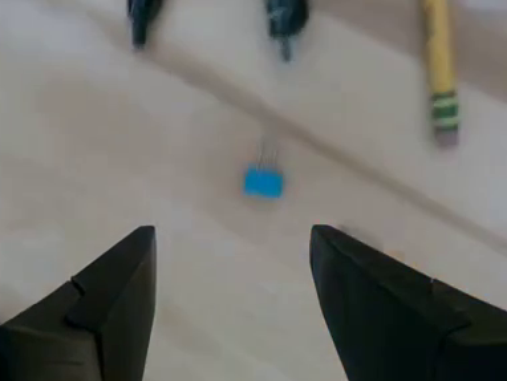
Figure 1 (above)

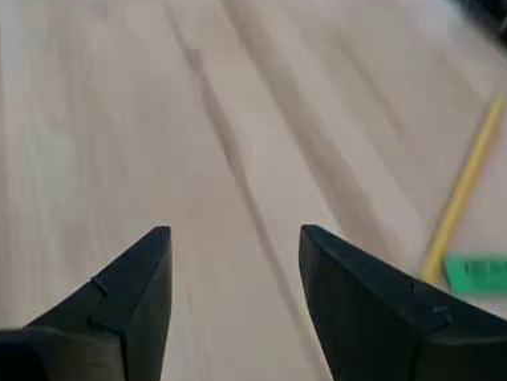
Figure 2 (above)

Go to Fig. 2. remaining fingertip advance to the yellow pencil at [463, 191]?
About 14.3 cm.

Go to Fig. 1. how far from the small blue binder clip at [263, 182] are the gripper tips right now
About 6.7 cm.

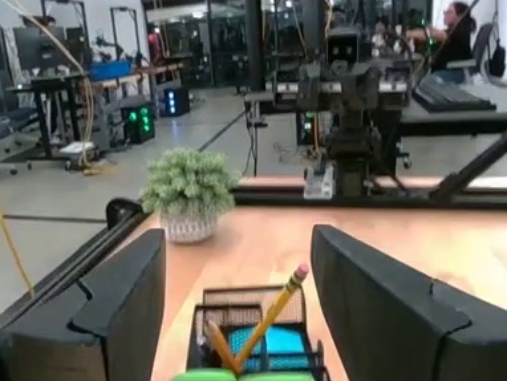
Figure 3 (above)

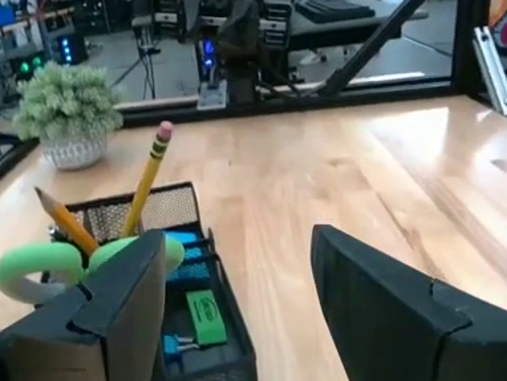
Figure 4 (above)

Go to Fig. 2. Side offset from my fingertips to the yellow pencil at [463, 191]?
Right: 15.3 cm.

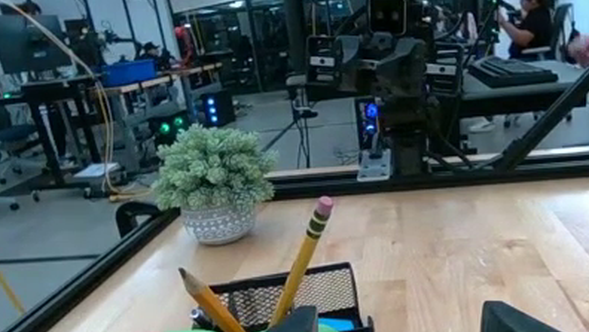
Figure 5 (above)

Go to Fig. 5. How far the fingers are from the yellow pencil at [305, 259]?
About 13.5 cm.

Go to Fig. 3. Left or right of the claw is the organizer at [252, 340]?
Right.

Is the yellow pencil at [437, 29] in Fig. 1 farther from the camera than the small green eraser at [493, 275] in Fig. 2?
Nope.

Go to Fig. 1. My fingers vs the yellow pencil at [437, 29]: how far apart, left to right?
Right: 7.3 cm.

